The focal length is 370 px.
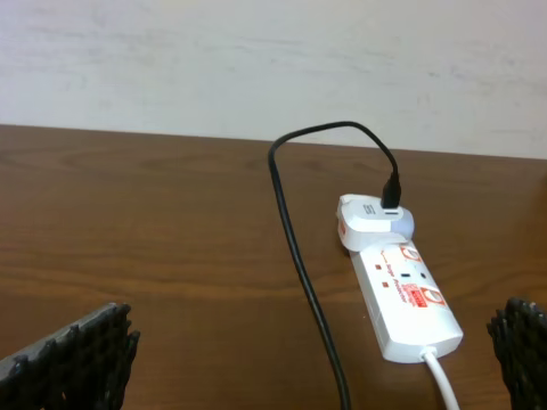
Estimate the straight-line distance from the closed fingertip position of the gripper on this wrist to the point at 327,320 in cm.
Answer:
22.7

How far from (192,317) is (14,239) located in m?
0.212

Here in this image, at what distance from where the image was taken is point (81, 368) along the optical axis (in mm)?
81

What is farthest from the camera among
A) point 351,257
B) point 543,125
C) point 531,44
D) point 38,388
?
point 543,125

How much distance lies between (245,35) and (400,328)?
1.476ft

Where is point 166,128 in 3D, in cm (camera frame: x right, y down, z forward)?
(-17.0, -12.3, 60.8)

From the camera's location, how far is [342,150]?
0.617 metres

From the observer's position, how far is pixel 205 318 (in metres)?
0.308

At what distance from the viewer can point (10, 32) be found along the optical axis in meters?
0.529

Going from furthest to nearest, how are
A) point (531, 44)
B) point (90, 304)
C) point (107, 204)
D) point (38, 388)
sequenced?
point (531, 44) → point (107, 204) → point (90, 304) → point (38, 388)

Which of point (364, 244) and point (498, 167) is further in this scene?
point (498, 167)

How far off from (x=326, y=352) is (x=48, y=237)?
29.9 centimetres

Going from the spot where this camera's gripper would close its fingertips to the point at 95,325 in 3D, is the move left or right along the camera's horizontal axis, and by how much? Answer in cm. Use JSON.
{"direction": "left", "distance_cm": 4.8}

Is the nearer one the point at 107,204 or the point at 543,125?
the point at 107,204

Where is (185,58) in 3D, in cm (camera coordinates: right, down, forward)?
(-12.8, -21.5, 55.2)

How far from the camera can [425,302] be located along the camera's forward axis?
0.294 m

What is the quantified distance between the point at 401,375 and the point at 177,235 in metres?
0.256

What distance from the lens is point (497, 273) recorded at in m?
0.370

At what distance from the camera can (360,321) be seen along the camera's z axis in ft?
1.014

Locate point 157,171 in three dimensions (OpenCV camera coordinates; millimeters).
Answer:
(-158, -46, 522)

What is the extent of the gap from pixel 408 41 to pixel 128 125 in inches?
17.93

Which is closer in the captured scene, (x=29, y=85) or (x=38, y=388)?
(x=38, y=388)

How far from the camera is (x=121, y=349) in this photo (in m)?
0.096

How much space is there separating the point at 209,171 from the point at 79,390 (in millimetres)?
460

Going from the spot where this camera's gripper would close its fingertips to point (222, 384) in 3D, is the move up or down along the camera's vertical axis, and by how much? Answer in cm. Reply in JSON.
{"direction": "down", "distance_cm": 9.0}

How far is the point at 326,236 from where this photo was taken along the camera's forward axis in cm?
41.1

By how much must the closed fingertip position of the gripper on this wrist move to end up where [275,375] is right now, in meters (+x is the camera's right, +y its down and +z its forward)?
(-0.006, 0.088, 0.171)
